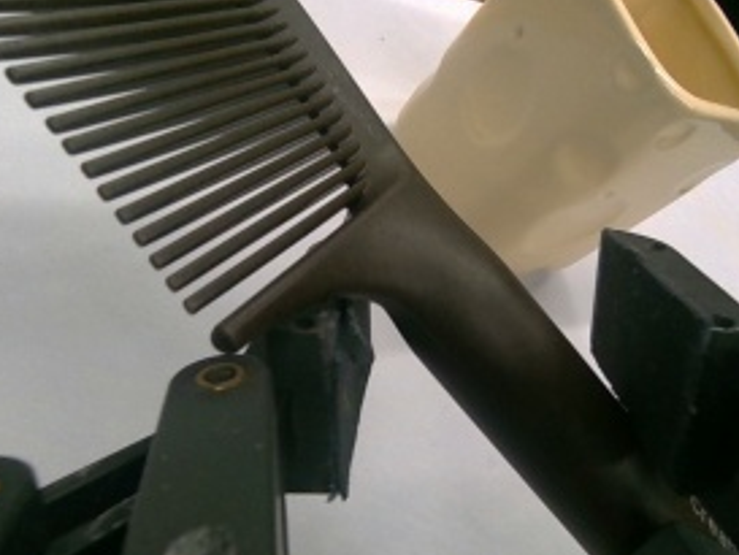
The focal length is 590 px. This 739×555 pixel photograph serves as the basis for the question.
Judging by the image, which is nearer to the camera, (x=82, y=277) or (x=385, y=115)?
(x=82, y=277)

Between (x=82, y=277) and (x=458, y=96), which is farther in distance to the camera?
(x=458, y=96)

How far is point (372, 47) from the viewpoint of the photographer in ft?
0.907

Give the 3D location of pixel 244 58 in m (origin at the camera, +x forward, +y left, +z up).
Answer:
(0.096, 0.020, 0.035)

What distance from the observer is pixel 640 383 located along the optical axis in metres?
0.085

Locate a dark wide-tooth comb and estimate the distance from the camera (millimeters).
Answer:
(261, 150), 89 millimeters

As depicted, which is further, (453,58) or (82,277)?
(453,58)

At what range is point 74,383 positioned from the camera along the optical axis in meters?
0.155

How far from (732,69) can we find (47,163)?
8.94 inches

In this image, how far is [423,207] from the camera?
90mm

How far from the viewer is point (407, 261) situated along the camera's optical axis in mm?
86

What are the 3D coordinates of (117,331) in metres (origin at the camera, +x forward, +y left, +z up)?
(0.166, 0.067, -0.015)

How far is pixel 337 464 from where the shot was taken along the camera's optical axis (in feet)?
0.284

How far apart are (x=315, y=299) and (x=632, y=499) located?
53 millimetres

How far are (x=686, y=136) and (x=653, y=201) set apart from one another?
45 millimetres

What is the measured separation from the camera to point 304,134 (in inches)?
3.66

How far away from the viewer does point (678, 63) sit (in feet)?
0.694

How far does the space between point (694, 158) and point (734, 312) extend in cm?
12.3
